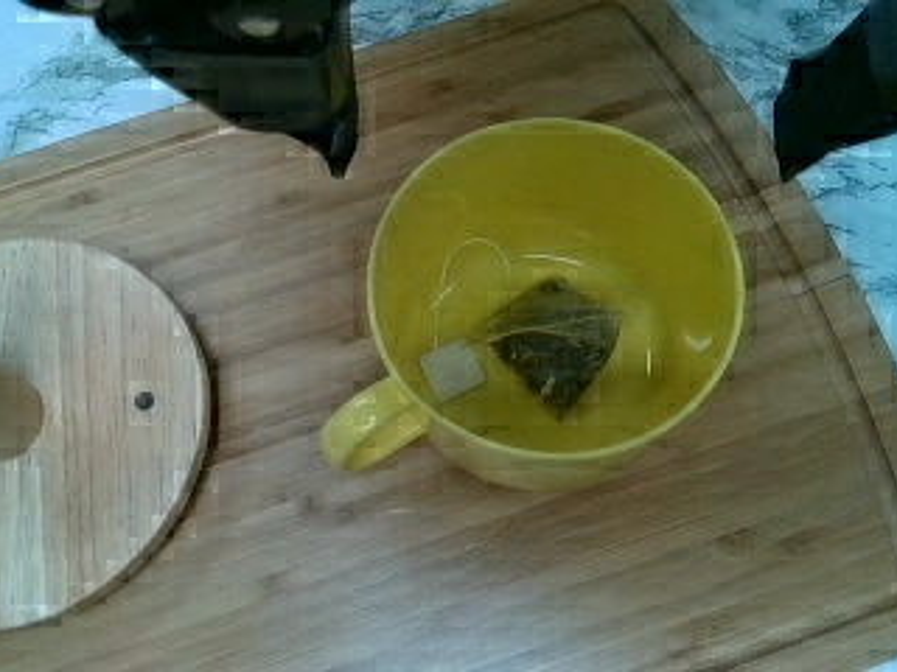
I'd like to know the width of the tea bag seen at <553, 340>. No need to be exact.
around 40mm
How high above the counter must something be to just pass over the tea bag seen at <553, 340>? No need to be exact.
around 30mm
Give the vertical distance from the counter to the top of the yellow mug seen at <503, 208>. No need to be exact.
around 98mm
